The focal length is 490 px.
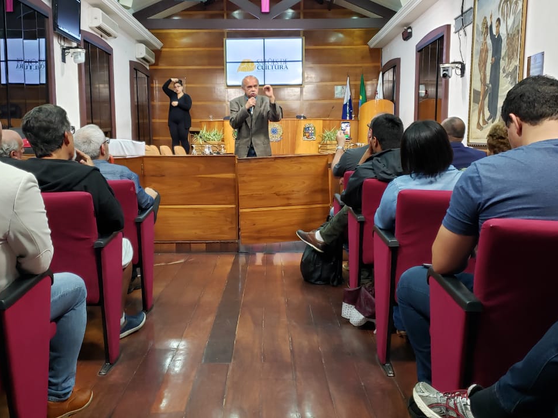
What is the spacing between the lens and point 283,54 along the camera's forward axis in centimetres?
1049

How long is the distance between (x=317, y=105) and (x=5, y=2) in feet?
23.1

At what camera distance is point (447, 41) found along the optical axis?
6.57 metres

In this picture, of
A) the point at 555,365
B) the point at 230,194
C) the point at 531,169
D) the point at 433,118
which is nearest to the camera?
the point at 555,365

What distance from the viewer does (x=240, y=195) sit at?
4175 millimetres

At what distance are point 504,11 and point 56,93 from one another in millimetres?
5108

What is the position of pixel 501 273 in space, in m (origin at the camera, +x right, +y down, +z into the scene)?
(0.49, 0.14, 1.10)

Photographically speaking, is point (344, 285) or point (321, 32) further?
point (321, 32)

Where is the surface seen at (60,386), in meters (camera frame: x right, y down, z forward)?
(-0.75, 0.61, 1.63)

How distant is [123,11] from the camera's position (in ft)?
24.7

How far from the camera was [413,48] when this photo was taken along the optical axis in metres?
8.18

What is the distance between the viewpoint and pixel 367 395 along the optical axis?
1875 millimetres

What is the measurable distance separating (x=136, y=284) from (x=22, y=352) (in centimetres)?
206

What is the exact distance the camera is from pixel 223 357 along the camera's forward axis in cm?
219

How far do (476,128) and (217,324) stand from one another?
4.26 meters

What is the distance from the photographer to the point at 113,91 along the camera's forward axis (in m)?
8.03

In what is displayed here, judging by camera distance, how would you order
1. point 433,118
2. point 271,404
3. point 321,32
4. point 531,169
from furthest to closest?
1. point 321,32
2. point 433,118
3. point 271,404
4. point 531,169

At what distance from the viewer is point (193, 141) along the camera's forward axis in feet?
29.8

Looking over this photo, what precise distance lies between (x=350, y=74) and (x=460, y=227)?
9.92m

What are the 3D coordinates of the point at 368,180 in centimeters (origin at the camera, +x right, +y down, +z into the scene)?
(43, -14, 240)

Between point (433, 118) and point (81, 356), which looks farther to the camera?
point (433, 118)

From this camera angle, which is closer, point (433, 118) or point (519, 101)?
point (519, 101)

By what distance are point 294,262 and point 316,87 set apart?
743 centimetres
